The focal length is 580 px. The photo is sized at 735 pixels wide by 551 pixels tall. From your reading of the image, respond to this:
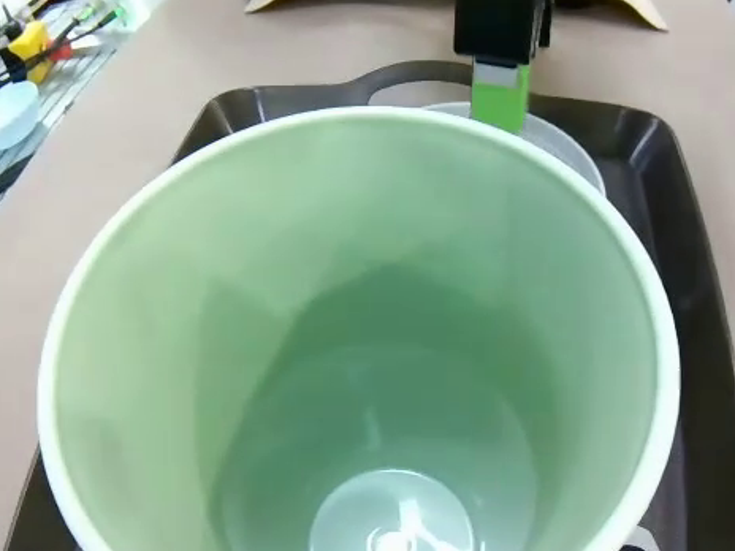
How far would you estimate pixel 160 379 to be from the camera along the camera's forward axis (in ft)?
0.373

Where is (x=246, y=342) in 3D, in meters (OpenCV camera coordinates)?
(-0.029, 0.016, 0.136)

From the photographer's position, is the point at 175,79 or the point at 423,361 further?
the point at 175,79

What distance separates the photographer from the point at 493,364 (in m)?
0.142

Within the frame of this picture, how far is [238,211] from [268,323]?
1.23 inches

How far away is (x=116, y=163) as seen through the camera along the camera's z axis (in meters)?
0.366

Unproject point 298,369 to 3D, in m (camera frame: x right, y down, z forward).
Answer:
(-0.018, 0.025, 0.151)

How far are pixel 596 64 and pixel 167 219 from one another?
388 mm

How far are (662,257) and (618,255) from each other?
0.209 meters

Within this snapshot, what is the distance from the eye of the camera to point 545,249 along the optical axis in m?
0.112

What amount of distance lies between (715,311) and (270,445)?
200mm

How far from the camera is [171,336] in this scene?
11.6cm

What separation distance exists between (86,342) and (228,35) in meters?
0.439

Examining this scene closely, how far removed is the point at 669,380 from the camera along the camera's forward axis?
76 millimetres

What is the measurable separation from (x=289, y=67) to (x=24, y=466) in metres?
0.329

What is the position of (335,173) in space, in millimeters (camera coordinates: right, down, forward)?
(-7, -22, 124)

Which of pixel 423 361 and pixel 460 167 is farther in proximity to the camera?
pixel 423 361

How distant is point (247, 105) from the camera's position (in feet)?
1.165

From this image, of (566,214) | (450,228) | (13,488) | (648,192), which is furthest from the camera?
(648,192)

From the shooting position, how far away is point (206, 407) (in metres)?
0.129

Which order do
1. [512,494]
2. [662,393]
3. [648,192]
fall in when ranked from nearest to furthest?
1. [662,393]
2. [512,494]
3. [648,192]

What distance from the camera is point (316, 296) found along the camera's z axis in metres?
0.141

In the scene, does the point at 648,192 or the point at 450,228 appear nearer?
the point at 450,228
